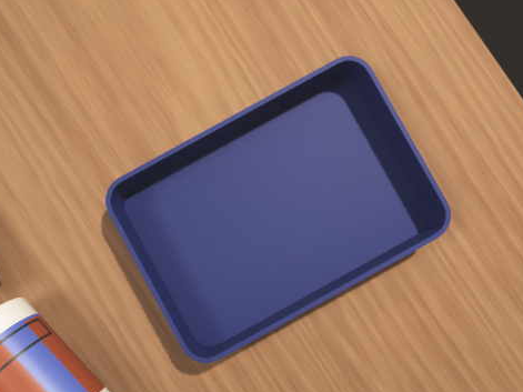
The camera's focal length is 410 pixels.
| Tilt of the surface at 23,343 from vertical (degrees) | 42 |
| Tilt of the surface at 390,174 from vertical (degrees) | 90 |
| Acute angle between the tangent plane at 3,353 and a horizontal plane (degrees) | 24 |
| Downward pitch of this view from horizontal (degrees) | 84 |
